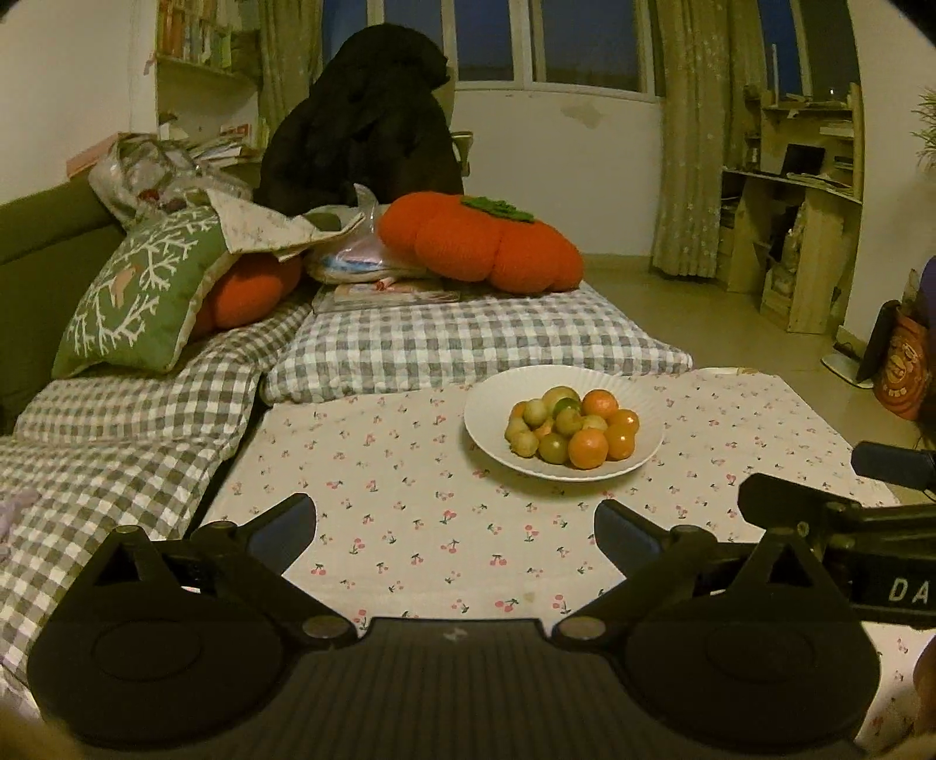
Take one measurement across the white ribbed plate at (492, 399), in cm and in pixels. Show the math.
Actual size ≈ 21.0 cm
Edge pixels: (465, 410), (663, 437)
Apparent size = sqrt((663 - 465)^2 + (437 - 410)^2) = 200 px
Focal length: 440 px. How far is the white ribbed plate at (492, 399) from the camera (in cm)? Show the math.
Depth = focal length * actual size / apparent size = 440 * 21.0 / 200 = 46.2 cm
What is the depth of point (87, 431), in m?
0.484
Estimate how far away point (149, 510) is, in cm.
33.9
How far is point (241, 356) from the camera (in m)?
0.559
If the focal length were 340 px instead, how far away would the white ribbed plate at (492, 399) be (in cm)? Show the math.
Depth = focal length * actual size / apparent size = 340 * 21.0 / 200 = 35.7 cm
